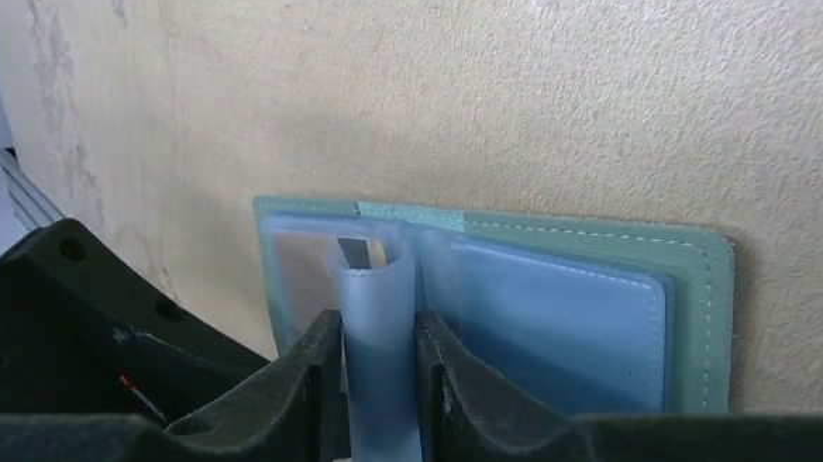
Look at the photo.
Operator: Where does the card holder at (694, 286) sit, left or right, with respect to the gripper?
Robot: Right.
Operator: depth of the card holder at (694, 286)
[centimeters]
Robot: Approximately 10.2 cm.
